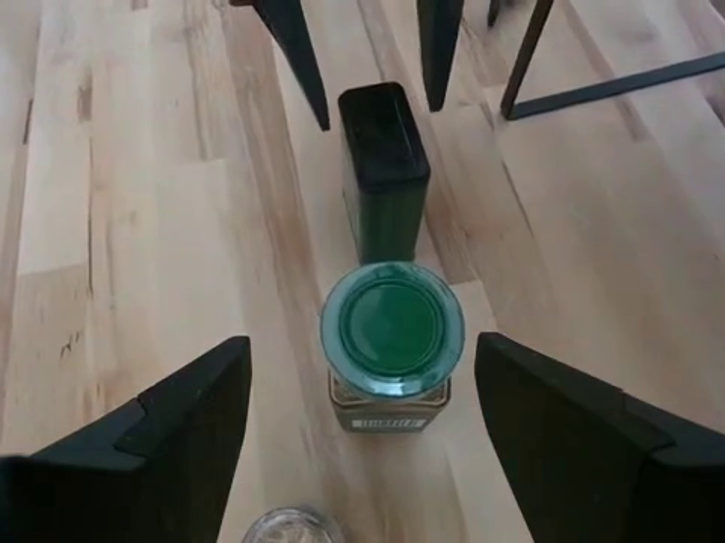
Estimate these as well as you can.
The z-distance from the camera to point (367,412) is 17.4 cm.
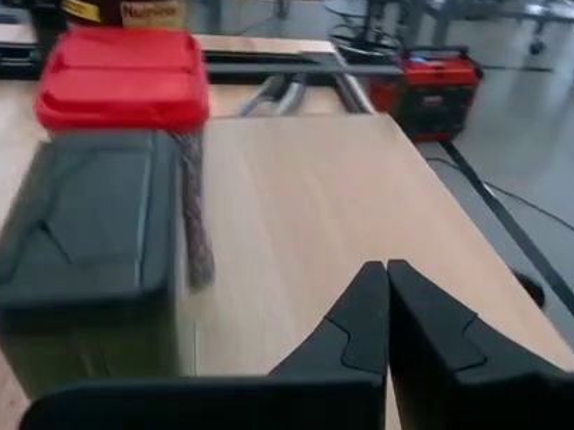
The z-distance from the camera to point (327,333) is 7.0 cm.
